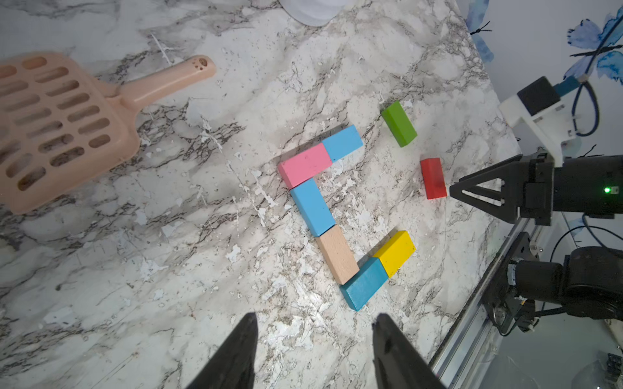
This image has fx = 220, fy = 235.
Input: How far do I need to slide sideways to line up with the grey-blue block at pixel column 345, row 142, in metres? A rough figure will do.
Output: Approximately 0.04 metres right.
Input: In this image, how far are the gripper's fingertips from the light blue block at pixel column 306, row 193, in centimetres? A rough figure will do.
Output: 16 centimetres away.
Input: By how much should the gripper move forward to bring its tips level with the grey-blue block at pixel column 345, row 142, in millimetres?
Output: Close to 218 millimetres.
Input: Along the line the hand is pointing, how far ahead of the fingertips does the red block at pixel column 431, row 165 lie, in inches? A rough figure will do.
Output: Looks like 10 inches.
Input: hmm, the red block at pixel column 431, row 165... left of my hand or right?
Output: Right, judging by the image.
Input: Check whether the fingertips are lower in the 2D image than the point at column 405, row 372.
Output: No.
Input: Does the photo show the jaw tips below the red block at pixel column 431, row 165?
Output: Yes.
